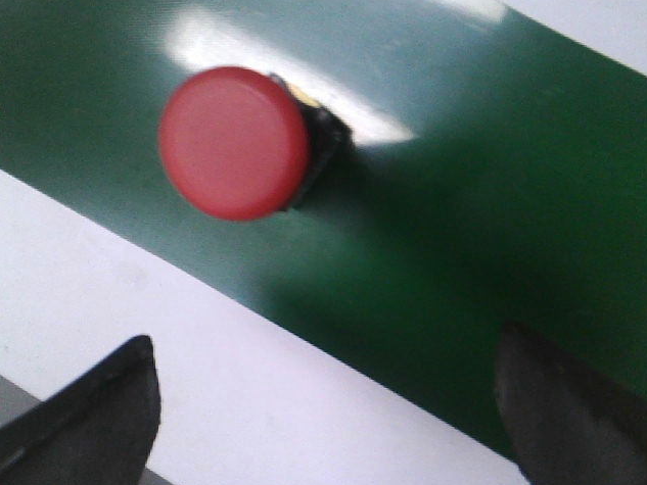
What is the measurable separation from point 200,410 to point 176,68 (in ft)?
0.644

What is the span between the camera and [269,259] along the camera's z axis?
0.677 ft

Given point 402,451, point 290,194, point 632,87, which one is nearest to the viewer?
point 290,194

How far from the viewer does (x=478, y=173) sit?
0.623 feet

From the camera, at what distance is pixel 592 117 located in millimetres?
182

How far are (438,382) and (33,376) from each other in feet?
0.813

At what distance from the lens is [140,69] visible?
0.201m

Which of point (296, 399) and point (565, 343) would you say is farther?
point (296, 399)

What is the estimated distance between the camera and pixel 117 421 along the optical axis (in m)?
0.094

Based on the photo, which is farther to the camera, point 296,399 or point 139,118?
point 296,399

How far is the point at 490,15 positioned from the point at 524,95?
0.031 m

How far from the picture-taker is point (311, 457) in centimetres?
29.5

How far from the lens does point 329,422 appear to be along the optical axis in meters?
0.290

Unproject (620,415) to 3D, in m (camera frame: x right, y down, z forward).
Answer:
(0.044, 0.026, 0.076)

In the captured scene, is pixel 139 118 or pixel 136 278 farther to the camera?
pixel 136 278

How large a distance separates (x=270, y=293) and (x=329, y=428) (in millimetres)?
120

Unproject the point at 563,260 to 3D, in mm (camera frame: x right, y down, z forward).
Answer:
(90, 7, 191)

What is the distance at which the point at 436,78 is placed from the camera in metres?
0.187

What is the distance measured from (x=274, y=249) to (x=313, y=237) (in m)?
0.017

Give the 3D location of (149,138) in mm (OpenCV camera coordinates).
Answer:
(-71, -42, 205)

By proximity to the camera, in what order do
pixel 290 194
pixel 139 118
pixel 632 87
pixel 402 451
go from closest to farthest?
1. pixel 290 194
2. pixel 632 87
3. pixel 139 118
4. pixel 402 451

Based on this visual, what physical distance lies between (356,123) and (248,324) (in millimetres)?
143

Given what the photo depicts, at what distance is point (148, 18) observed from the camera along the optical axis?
0.650 feet
